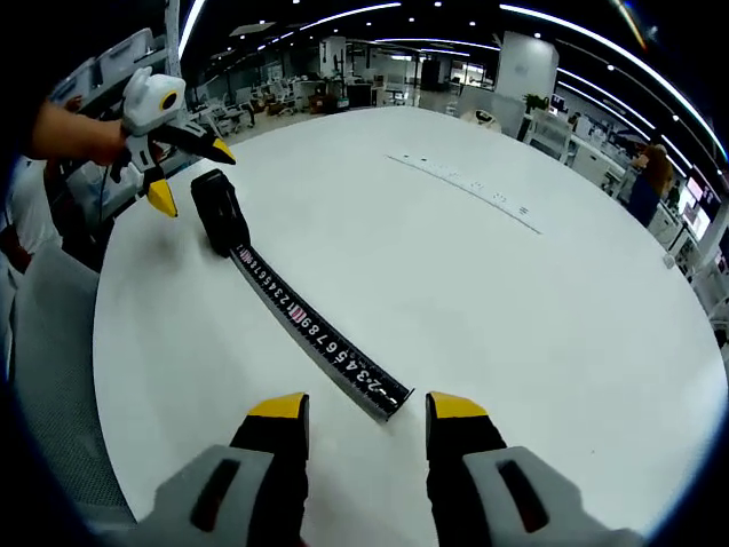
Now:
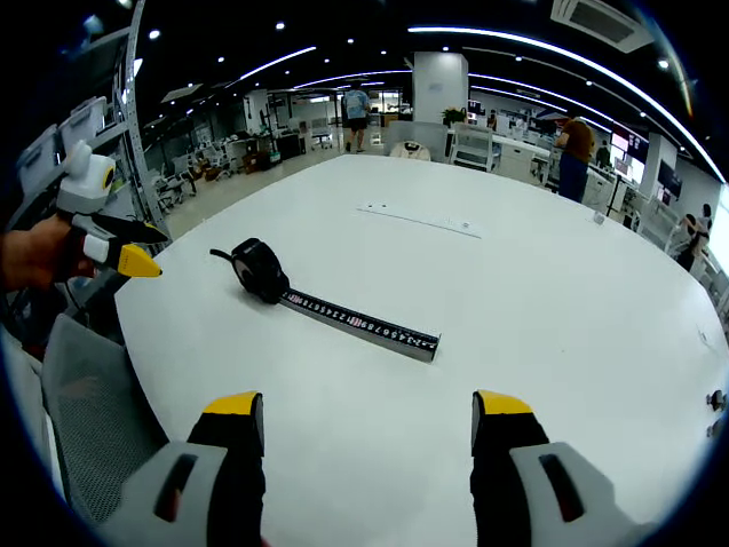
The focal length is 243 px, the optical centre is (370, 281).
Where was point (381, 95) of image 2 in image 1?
[465, 67]
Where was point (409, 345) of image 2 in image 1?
[354, 384]
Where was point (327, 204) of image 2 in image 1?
[357, 146]
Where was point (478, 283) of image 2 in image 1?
[519, 303]
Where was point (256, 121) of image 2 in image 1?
[330, 66]
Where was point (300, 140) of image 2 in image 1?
[372, 91]
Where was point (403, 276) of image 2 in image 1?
[407, 258]
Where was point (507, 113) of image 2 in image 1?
[589, 119]
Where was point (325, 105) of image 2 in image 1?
[405, 64]
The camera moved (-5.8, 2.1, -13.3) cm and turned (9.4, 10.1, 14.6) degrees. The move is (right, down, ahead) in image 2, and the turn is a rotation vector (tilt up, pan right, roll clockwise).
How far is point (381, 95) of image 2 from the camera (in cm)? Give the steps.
Same point in image 1: (465, 67)
Lens distortion: too large to triangulate
Depth ≈ 466.2 cm
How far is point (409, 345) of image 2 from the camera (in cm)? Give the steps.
Same point in image 1: (354, 384)
Lens distortion: too large to triangulate
Depth ≈ 26.3 cm
